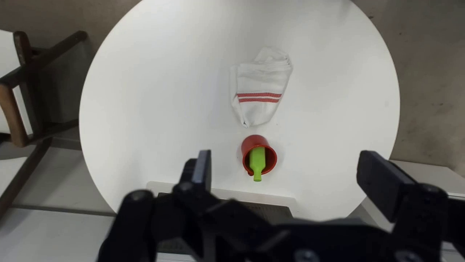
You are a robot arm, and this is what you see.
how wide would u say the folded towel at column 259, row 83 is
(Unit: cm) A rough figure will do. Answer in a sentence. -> The width of the folded towel at column 259, row 83 is 18 centimetres.
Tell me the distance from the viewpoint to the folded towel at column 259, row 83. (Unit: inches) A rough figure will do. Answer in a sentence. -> The folded towel at column 259, row 83 appears at a camera distance of 27 inches.
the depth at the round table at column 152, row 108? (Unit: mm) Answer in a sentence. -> In this image, the depth of the round table at column 152, row 108 is roughly 719 millimetres.
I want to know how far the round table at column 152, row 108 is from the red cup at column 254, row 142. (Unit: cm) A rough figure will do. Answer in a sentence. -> Taking depth into account, the round table at column 152, row 108 and the red cup at column 254, row 142 are 29 centimetres apart.
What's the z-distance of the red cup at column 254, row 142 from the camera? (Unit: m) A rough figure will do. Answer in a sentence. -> The red cup at column 254, row 142 appears at a camera distance of 0.72 metres.
